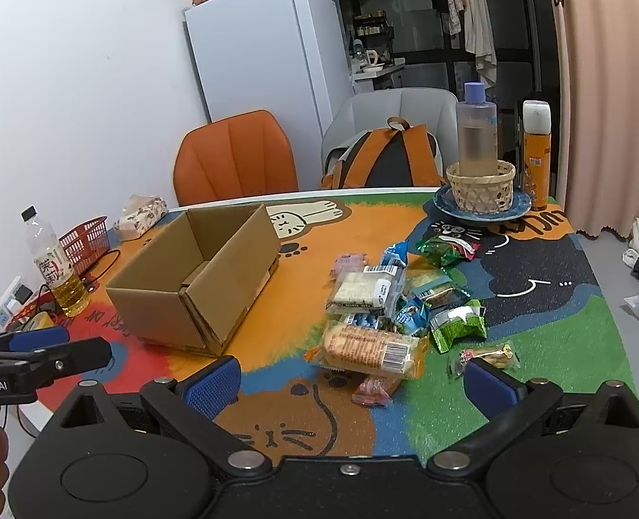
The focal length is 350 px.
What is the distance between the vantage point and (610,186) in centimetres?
132.9

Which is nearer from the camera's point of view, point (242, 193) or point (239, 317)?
point (239, 317)

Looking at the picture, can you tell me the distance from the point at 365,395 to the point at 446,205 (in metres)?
0.35

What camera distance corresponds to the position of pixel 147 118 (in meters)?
1.12

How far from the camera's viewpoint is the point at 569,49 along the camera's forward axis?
1075mm

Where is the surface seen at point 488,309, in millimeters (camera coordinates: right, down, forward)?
(190, 56, 360)

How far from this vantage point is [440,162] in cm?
87.9

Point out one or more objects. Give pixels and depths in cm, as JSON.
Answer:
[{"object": "cardboard box", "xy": [200, 284], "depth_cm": 35.6}, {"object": "snack packets", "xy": [371, 347], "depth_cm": 29.3}]

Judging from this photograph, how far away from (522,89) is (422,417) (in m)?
3.46

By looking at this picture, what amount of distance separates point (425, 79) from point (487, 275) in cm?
317.5

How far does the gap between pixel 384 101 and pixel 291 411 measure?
3.272 ft

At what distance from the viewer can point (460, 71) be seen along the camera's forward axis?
2.79 m

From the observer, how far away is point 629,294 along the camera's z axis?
1.12 metres

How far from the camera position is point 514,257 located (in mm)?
428

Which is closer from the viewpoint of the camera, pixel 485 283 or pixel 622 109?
pixel 485 283

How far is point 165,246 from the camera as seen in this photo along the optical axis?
502mm

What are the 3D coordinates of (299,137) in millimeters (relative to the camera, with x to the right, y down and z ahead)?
(-84, -482, 1332)

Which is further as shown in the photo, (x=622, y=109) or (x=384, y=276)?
(x=622, y=109)
